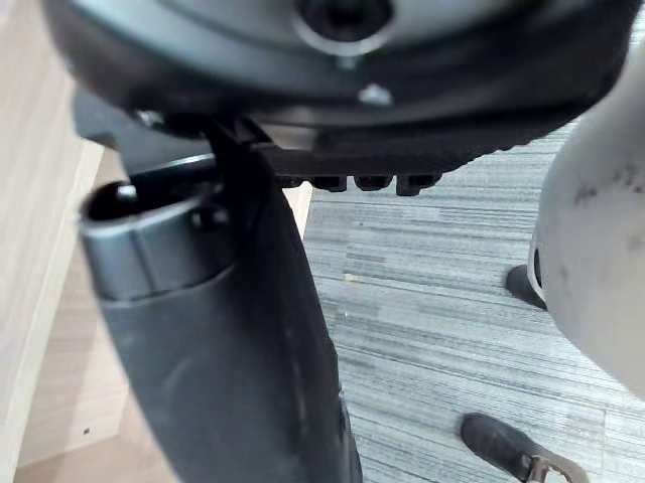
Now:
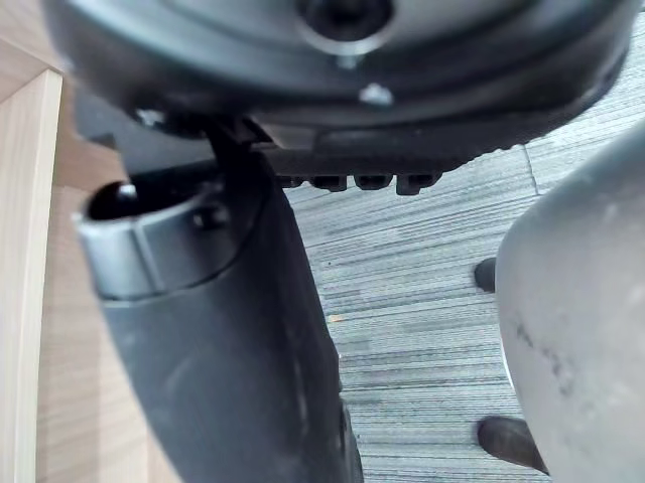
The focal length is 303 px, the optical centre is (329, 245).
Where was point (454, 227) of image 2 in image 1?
[500, 223]
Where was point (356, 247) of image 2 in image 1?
[392, 215]
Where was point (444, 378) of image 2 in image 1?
[444, 365]
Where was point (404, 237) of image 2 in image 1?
[445, 220]
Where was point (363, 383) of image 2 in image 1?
[360, 347]
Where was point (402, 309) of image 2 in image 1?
[421, 288]
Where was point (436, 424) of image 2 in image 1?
[422, 404]
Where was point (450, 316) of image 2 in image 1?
[469, 308]
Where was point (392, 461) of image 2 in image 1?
[369, 425]
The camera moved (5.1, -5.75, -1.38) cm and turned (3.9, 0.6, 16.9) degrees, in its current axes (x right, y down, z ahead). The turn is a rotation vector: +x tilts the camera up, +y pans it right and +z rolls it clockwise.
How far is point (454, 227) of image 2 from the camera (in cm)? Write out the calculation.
Same point in image 1: (500, 223)
Lens distortion: small
Without the rotation = (500, 223) rotated by (-3.9, -0.6, -16.9) degrees = (484, 196)
Disparity in y = 196 - 227 = -31 px
Pixels from centre = 196 - 245 = -49 px
Depth = (focal length · move down - pixels from centre · move ahead) / disparity = (303 · (-5.75) - (-49) · (-1.38)) / (-31) = (-1742.25 - 67.62) / (-31) = -1809.87 / (-31) = 58.4 cm
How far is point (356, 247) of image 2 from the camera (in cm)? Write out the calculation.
Same point in image 1: (392, 215)
Lens distortion: small
Without the rotation = (392, 215) rotated by (-3.9, -0.6, -16.9) degrees = (380, 219)
Disparity in y = 219 - 247 = -28 px
Pixels from centre = 219 - 245 = -26 px
Depth = (focal length · move down - pixels from centre · move ahead) / disparity = (303 · (-5.75) - (-26) · (-1.38)) / (-28) = (-1742.25 - 35.88) / (-28) = -1778.13 / (-28) = 63.5 cm
